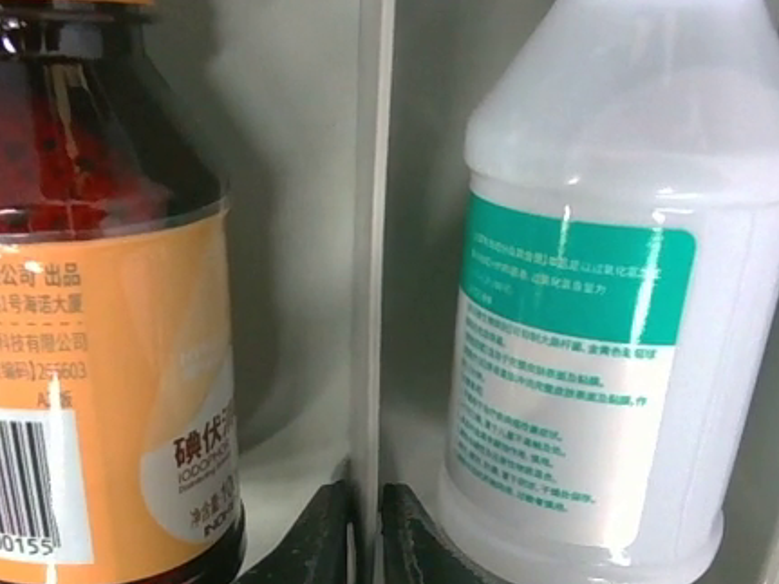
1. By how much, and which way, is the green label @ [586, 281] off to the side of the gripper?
Right: 29 mm
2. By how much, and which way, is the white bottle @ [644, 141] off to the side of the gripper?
Right: 34 mm
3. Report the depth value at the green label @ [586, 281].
99 mm
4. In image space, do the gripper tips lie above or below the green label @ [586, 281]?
Below
